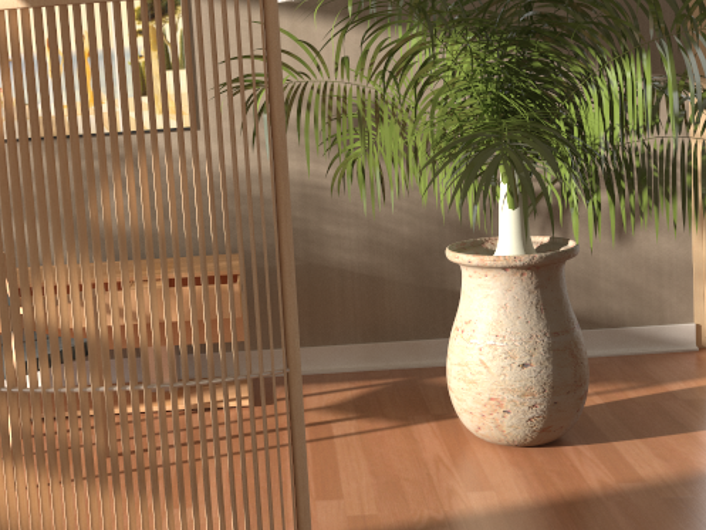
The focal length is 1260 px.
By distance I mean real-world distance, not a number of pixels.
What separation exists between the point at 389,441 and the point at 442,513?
2.59 ft

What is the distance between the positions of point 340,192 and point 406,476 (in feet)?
5.79

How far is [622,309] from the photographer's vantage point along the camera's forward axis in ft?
19.7

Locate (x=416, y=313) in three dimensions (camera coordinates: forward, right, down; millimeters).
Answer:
(5934, 294, 224)

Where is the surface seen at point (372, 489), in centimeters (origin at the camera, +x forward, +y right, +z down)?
(432, 6, 76)

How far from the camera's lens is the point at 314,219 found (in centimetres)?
583

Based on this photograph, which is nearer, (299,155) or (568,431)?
(568,431)

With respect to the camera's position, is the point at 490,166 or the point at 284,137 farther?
the point at 490,166

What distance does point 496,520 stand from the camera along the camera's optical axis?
13.1 ft

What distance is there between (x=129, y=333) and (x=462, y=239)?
3645mm

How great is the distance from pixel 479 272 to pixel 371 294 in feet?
4.53

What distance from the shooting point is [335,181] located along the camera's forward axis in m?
5.81

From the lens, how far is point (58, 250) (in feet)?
7.72

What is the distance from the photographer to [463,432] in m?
4.91

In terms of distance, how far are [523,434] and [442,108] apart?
1.21 m

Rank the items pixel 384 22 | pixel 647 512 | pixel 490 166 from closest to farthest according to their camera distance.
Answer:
pixel 490 166 → pixel 647 512 → pixel 384 22

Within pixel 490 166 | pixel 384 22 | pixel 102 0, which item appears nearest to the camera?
pixel 102 0

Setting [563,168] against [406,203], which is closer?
[563,168]

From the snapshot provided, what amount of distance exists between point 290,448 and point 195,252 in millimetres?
3413

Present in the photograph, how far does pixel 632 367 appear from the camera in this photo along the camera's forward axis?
576 cm

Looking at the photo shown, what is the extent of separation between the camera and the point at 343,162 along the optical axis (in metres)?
5.52

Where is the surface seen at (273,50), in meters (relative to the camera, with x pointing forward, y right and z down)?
(2.37, -0.15, -0.41)

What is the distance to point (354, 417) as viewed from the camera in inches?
204
